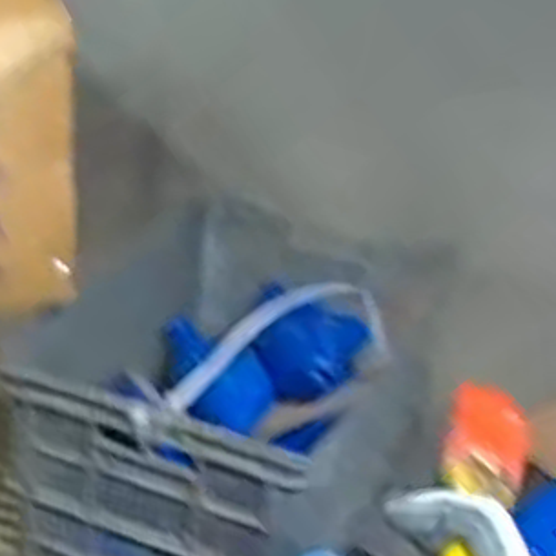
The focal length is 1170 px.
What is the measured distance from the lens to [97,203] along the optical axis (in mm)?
2429

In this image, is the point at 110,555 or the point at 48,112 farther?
the point at 110,555

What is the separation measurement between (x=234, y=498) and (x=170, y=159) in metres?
1.398

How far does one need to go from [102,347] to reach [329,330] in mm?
304

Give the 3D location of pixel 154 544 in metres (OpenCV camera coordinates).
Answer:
(-0.115, 0.247, 1.071)

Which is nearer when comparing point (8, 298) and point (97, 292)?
point (8, 298)

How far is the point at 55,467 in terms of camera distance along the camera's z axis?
3.558 feet

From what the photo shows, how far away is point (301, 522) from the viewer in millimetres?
999

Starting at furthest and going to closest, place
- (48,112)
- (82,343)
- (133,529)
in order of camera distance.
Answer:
(82,343) > (133,529) > (48,112)

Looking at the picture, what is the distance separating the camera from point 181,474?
3.354 ft

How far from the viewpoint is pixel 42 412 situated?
3.486 ft

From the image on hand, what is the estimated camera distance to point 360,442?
45.45 inches

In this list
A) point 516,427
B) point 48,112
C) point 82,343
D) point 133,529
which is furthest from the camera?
point 82,343

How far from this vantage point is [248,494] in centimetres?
100.7

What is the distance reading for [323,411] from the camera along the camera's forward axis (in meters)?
1.151

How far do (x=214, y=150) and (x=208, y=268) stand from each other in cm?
65.9

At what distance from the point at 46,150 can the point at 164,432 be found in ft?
0.868

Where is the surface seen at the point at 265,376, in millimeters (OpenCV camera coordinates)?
(-14, 102, 1215)

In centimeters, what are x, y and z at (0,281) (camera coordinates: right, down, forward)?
(-24.2, 0.3, 99.8)

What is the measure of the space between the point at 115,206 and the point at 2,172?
4.872ft

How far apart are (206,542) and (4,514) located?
0.301 metres

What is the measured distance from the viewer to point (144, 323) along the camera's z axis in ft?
4.655

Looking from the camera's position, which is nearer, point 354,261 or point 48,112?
point 48,112
